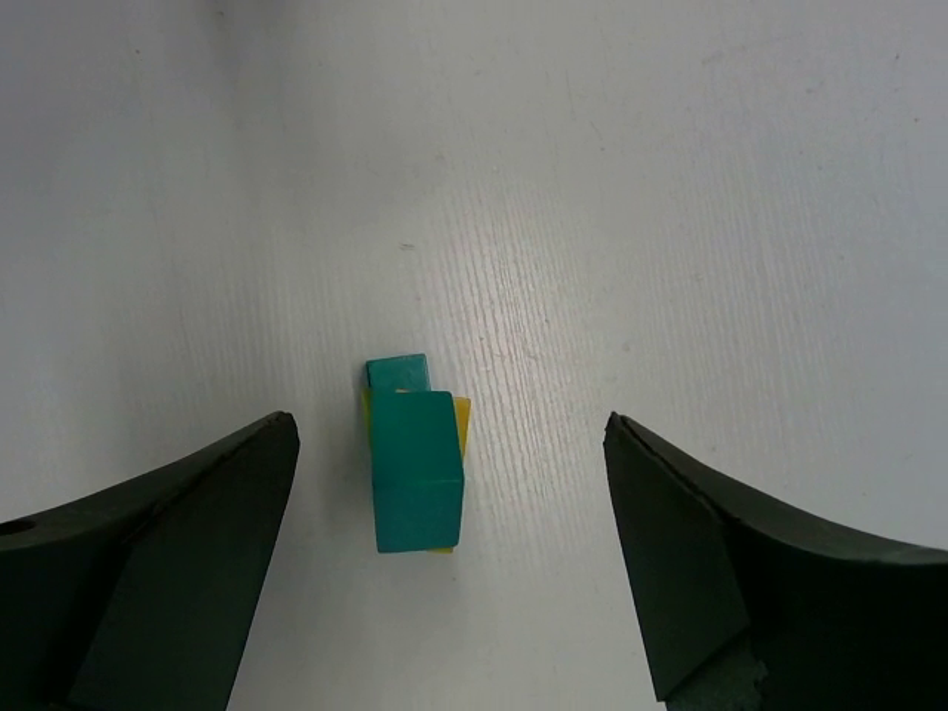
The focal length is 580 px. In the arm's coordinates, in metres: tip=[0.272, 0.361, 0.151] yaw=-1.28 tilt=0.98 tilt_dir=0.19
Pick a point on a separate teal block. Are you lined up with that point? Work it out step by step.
Separate teal block: at (403, 371)
Spot straight below the gripper: (442, 427)
Gap right in the picture ≈ -0.009 m
Gap up in the picture ≈ 0.022 m
Picture right, in the arm's axes = (cos(yaw), sin(yaw)) = (cos(-1.28), sin(-1.28)) = (0.287, -0.958)
Picture up, in the arm's axes = (-sin(yaw), cos(yaw)) = (0.958, 0.287)
Move = gap right * picture right + gap up * picture up = -0.009 * (0.287, -0.958) + 0.022 * (0.958, 0.287) = (0.018, 0.015) m
New position = tip + move = (0.272, 0.361) + (0.018, 0.015) = (0.290, 0.376) m
Distance to move = sqrt(0.018^2 + 0.015^2) = 0.023 m
Lined up (within 0.02 m)? 0.023 >= 0.02, so no
